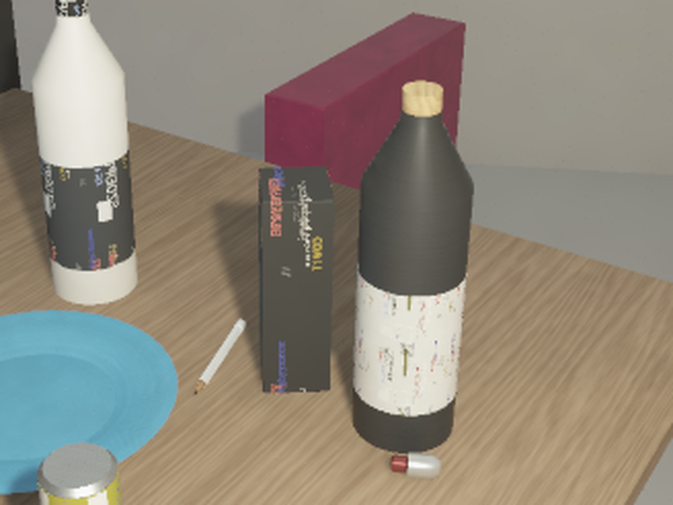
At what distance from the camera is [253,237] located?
128.6cm

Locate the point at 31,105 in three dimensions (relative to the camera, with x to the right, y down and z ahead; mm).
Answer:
(-435, -209, 1597)

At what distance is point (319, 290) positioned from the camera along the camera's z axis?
98.8 centimetres

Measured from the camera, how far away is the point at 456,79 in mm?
2795

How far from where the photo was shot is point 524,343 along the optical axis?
111.9 centimetres

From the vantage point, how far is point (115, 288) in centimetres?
115.9

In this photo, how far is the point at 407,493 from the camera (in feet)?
3.06

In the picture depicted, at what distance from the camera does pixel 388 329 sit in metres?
0.92

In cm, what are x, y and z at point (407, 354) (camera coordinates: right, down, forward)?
(5.6, 8.1, 92.3)

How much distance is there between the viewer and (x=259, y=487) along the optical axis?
0.93 metres

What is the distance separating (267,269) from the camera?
3.191 feet
